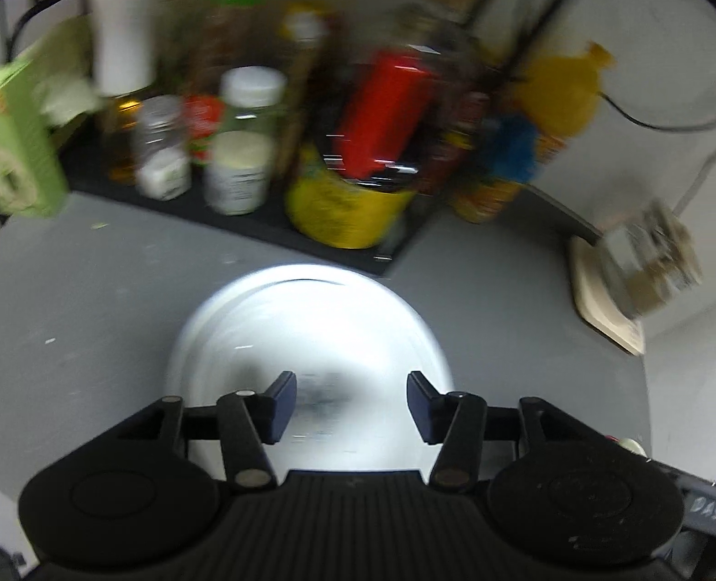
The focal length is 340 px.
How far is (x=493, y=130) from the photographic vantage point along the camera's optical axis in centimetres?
33.3

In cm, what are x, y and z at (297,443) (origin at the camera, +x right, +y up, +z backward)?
(-4.6, -11.6, -23.7)

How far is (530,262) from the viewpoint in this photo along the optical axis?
438 mm

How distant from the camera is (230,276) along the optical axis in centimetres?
28.1

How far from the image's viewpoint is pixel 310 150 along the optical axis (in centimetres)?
24.4

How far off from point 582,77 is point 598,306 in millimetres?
341

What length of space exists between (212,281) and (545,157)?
362mm

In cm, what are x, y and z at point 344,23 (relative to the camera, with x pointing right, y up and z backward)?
(-1.0, 22.1, -21.7)

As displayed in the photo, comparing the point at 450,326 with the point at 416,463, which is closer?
the point at 416,463

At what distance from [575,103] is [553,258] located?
271 millimetres

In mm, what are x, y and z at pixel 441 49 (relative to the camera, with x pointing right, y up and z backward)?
(50, 144, -161)

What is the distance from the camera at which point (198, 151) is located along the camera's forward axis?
0.898 feet

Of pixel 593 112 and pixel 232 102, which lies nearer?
pixel 232 102

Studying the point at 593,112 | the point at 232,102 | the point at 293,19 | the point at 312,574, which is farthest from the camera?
the point at 593,112

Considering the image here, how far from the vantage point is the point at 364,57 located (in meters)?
0.181

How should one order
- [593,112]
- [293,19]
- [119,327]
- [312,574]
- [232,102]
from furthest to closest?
[593,112], [119,327], [232,102], [293,19], [312,574]

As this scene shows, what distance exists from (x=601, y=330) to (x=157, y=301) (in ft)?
1.917

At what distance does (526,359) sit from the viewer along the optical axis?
36.2 cm

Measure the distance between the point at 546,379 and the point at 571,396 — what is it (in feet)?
0.193

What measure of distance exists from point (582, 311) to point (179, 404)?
0.516 metres

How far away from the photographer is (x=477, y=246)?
0.408 metres

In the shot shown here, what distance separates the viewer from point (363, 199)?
24.8 cm
